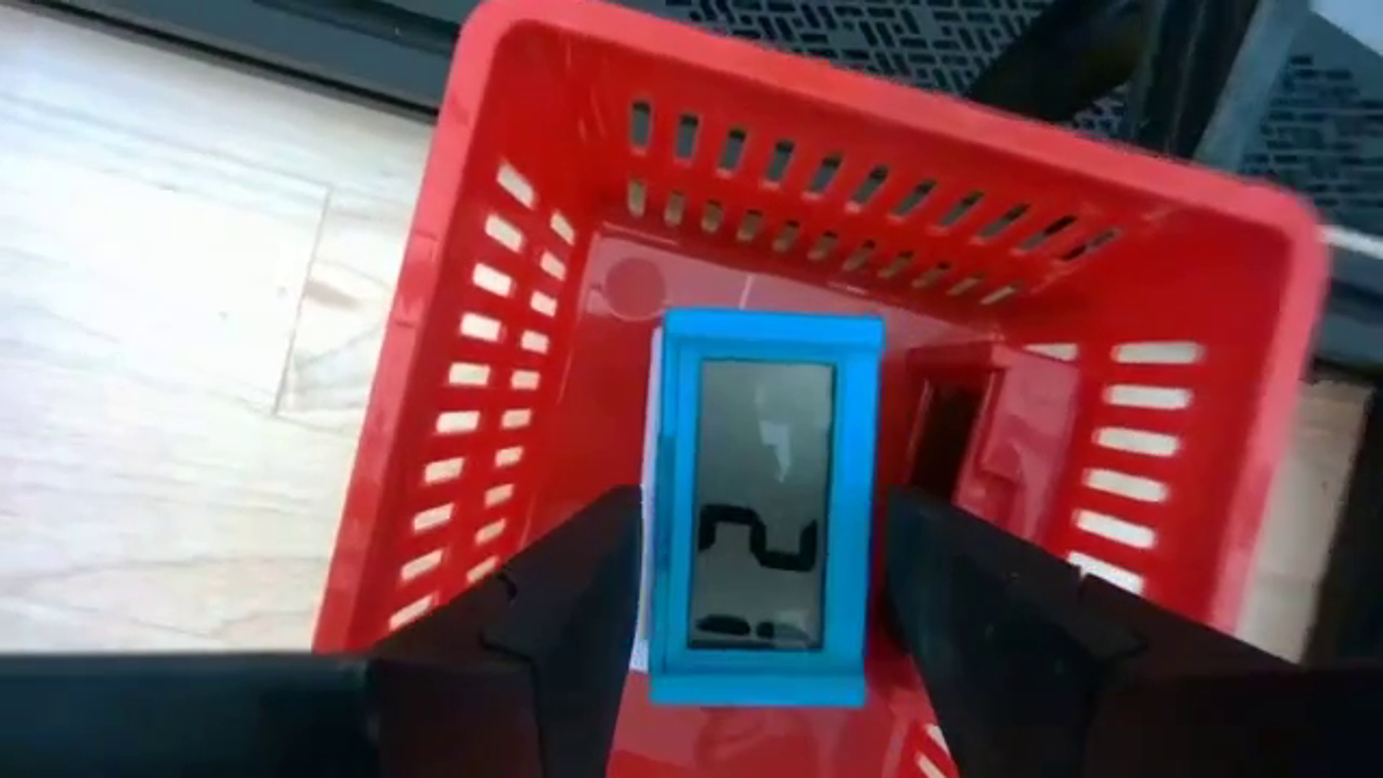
Relative to the grey screen @ column 766, row 508, where is the red basket @ column 541, row 325 along the camera's left/right, up/down and forward/back axes? Measure in centimetres. Left: 3.9cm / up: 3.0cm / forward: 2.6cm.
From this view, does the grey screen appear wider than 4cm? Reply YES or NO. NO.
